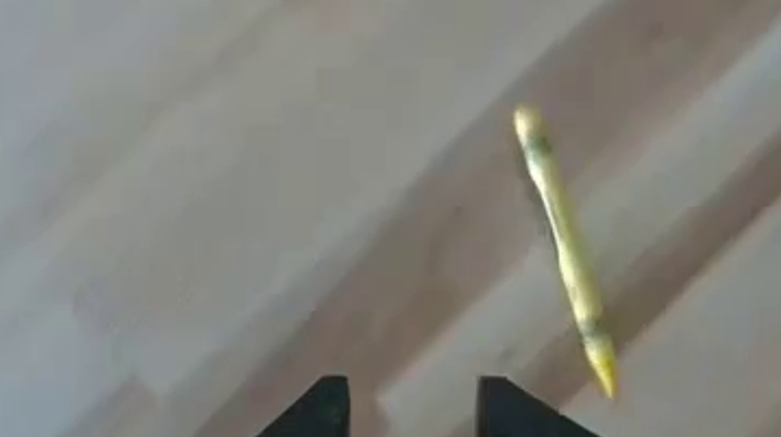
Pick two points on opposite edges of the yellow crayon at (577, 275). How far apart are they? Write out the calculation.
Real size ~ 9.8 cm
Edges: (524, 106), (615, 397)
Size in the image = sqrt((615 - 524)**2 + (397 - 106)**2) = 305 px
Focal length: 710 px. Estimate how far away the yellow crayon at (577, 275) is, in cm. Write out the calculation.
Depth = focal length * real size / size in the image = 710 * 9.8 / 305 = 22.8 cm
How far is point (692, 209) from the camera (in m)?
0.229
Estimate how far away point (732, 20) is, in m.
0.232
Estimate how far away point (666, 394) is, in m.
0.226
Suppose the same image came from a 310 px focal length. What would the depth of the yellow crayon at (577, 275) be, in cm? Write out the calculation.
Depth = focal length * real size / size in the image = 310 * 9.8 / 305 = 10.0 cm
